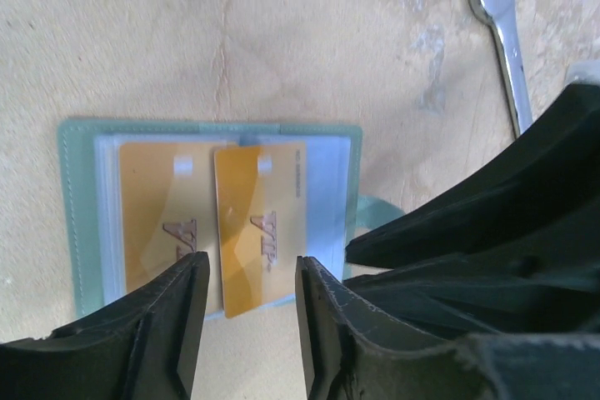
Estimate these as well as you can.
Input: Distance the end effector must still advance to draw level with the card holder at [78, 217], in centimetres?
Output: About 1.7 centimetres
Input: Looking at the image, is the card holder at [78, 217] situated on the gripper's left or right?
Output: Left
